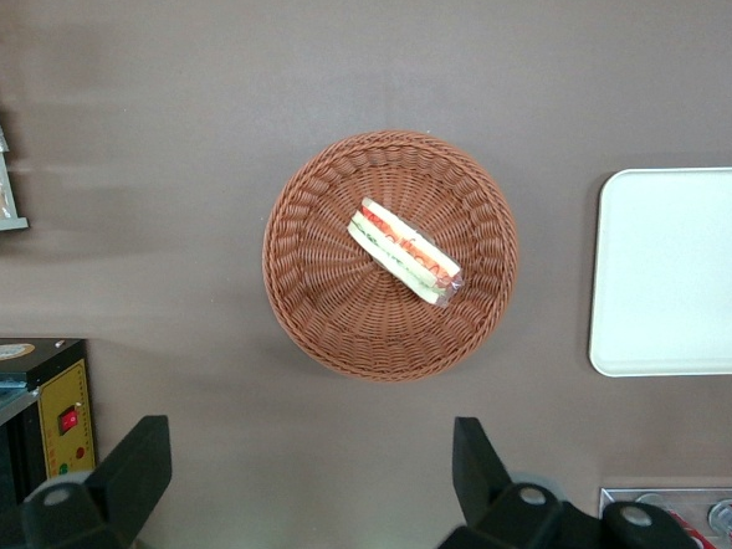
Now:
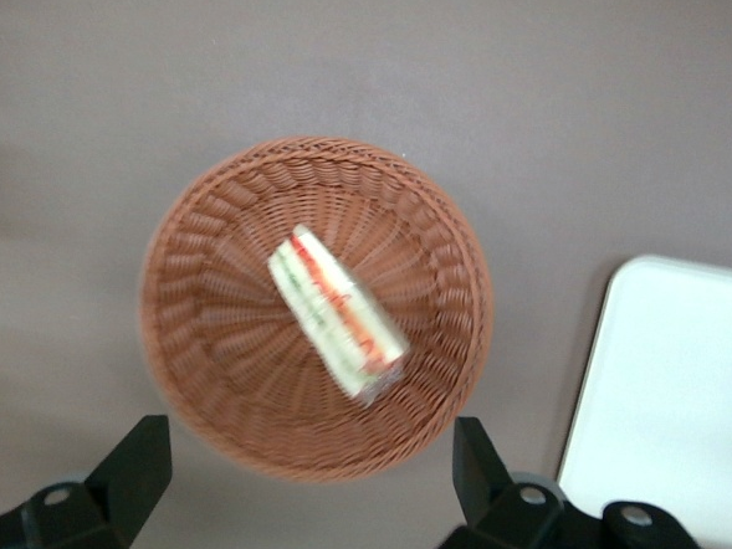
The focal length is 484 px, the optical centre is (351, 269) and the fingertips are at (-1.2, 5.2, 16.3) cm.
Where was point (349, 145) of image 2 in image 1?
[392, 134]
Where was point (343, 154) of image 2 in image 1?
[389, 141]
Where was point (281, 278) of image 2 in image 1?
[361, 238]
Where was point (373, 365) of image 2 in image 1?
[442, 280]
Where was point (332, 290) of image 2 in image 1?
[401, 237]
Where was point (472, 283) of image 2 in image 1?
[498, 215]
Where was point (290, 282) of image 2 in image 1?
[368, 239]
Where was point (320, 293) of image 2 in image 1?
[393, 242]
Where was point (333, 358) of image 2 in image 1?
[412, 282]
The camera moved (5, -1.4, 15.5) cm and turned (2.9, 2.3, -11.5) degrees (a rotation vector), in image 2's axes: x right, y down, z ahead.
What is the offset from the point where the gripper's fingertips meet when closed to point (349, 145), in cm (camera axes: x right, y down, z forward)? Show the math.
Same point in image 1: (392, 134)
Lens distortion: small
With the camera's turn undone = (392, 134) rotated by (-2.9, -2.3, 11.5) degrees = (395, 169)
Parallax in x = 395 - 349 = 46 px
Pixels from centre = 395 - 351 = 44 px
Depth = (focal length * move right - pixels from centre * move ahead) / parallax = (484 * 5 - 44 * 15.5) / 46 = (2420 - 682) / 46 = 1738 / 46 = 37.8 cm
Right of the camera = (x - centre x) * depth / focal length = (349 - 351) * 37.8 / 484 = -0.2 cm
Down from the camera = (y - centre y) * depth / focal length = (145 - 269) * 37.8 / 484 = -9.7 cm
From the fingertips = (right, down, depth) - fingertips = (-0.2, -9.7, 37.8) - (-1.2, 5.2, 16.3) = (1.0, -14.9, 21.5) cm
Between the fingers? no
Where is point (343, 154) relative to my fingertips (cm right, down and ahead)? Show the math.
Same point in image 1: (389, 141)
Lens distortion: small
With the camera's turn undone = (389, 141) rotated by (-2.9, -2.3, 11.5) degrees = (391, 175)
Parallax in x = 391 - 343 = 48 px
Pixels from centre = 391 - 351 = 40 px
Depth = (focal length * move right - pixels from centre * move ahead) / parallax = (484 * 5 - 40 * 15.5) / 48 = (2420 - 620) / 48 = 1800 / 48 = 37.5 cm
Right of the camera = (x - centre x) * depth / focal length = (343 - 351) * 37.5 / 484 = -0.6 cm
Down from the camera = (y - centre y) * depth / focal length = (154 - 269) * 37.5 / 484 = -8.9 cm
From the fingertips = (right, down, depth) - fingertips = (-0.6, -8.9, 37.5) - (-1.2, 5.2, 16.3) = (0.6, -14.1, 21.2) cm
Between the fingers? no
